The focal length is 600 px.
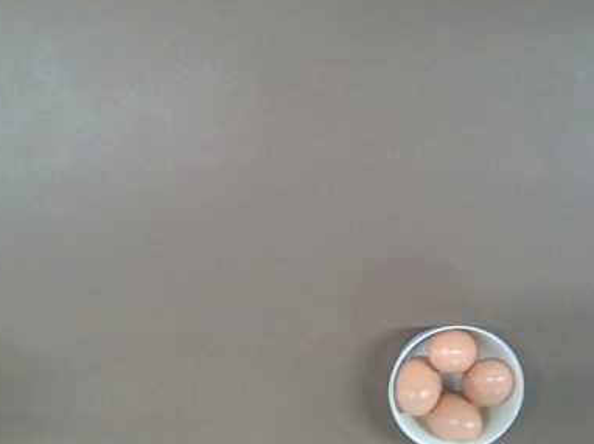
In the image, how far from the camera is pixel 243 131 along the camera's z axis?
561 millimetres

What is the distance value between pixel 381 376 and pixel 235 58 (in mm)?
330

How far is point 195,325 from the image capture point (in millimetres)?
574

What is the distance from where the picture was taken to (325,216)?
0.57m

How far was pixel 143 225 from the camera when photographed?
1.860 ft

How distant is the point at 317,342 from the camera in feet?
1.89

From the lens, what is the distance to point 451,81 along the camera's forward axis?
55.8 cm

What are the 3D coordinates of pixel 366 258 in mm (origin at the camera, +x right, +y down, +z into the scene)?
(65, 35, 569)

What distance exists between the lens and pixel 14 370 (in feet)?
1.90

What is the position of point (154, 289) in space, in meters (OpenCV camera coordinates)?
(-0.137, 0.065, 0.572)

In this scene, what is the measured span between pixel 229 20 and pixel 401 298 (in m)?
0.30

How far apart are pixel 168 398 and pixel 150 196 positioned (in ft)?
0.65

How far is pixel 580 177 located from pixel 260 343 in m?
0.34

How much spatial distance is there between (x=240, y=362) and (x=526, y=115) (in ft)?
1.16

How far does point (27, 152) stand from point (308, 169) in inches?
10.44

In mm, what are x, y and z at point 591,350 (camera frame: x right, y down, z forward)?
(282, 124, 576)

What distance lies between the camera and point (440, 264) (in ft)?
1.87

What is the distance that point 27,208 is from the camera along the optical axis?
1.857 ft
